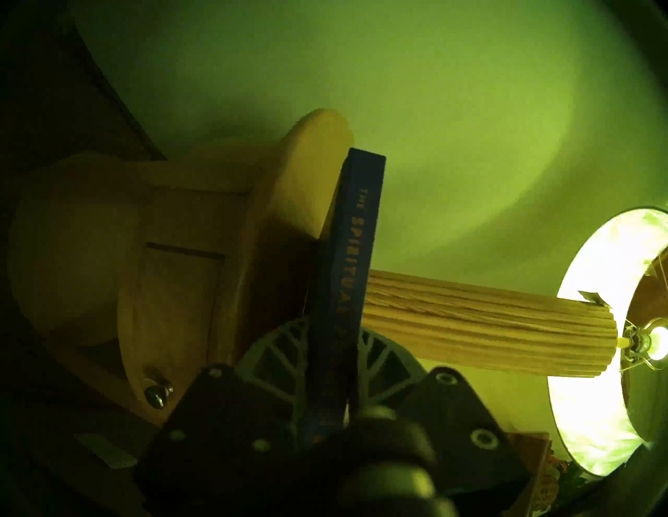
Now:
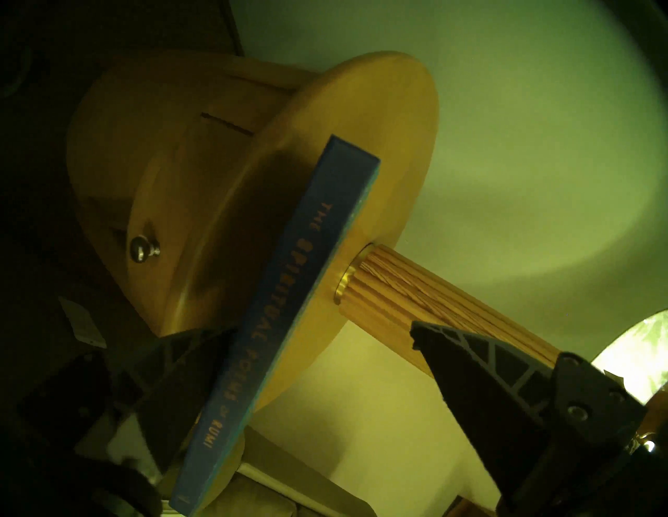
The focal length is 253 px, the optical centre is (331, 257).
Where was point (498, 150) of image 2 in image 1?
[412, 136]
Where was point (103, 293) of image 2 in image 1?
[104, 409]
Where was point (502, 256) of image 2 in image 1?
[447, 220]
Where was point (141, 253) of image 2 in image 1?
[160, 400]
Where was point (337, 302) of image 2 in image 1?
hidden
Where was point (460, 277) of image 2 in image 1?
[419, 249]
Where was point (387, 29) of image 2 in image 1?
[272, 58]
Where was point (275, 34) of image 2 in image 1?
[163, 93]
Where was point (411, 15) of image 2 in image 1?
[292, 38]
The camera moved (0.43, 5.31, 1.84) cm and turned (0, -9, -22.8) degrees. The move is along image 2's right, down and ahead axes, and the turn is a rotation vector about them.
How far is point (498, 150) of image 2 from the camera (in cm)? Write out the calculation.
In image 1: (412, 136)
Lens distortion: too large to triangulate
Estimated depth ≈ 44.0 cm
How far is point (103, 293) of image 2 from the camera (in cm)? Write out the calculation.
In image 1: (104, 409)
Lens distortion: too large to triangulate
Estimated depth ≈ 57.1 cm
